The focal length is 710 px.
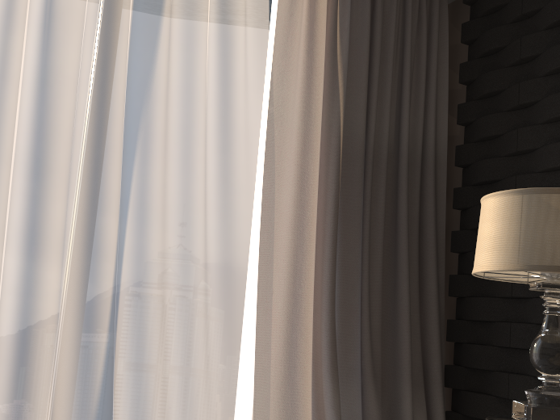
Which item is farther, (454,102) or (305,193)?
(454,102)

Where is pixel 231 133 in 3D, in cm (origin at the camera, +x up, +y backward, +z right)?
(29, -275, -18)

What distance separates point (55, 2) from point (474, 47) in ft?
6.18

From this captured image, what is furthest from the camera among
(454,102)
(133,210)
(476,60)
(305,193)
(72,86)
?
(454,102)

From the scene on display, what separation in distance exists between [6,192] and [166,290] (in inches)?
25.6

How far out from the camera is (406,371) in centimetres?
292

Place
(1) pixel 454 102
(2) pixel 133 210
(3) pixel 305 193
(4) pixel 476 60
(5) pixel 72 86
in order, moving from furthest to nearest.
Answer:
(1) pixel 454 102 → (4) pixel 476 60 → (3) pixel 305 193 → (2) pixel 133 210 → (5) pixel 72 86

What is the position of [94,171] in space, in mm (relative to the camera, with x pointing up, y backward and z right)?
(131, -2450, -631)

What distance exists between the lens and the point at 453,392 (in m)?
3.10

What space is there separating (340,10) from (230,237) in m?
1.13

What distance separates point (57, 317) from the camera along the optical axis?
230 centimetres

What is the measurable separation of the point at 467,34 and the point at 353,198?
1014 millimetres

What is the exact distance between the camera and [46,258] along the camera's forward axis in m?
2.27

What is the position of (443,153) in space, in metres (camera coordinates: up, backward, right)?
(0.27, -3.34, 0.78)

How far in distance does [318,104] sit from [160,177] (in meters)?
0.76

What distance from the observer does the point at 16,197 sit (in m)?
2.34

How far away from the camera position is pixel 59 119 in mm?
2329

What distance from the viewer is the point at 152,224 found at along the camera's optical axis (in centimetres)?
252

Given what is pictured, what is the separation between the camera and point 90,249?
7.92 feet

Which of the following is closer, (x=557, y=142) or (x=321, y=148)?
(x=557, y=142)

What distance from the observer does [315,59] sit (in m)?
2.96

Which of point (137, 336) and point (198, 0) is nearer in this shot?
point (137, 336)

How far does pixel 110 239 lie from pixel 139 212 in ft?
0.58
